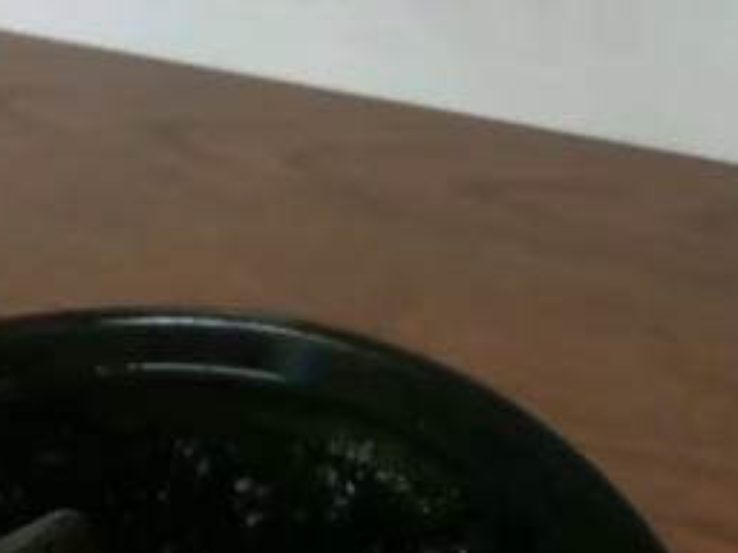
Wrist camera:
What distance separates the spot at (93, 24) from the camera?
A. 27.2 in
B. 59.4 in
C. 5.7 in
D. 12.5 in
A
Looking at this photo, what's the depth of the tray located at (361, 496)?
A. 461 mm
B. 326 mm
B
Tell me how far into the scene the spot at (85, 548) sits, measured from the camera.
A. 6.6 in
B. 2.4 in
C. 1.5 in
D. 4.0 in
D
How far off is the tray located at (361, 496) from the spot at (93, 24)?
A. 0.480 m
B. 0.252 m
A
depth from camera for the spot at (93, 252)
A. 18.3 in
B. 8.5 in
A
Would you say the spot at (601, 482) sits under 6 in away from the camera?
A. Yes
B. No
B
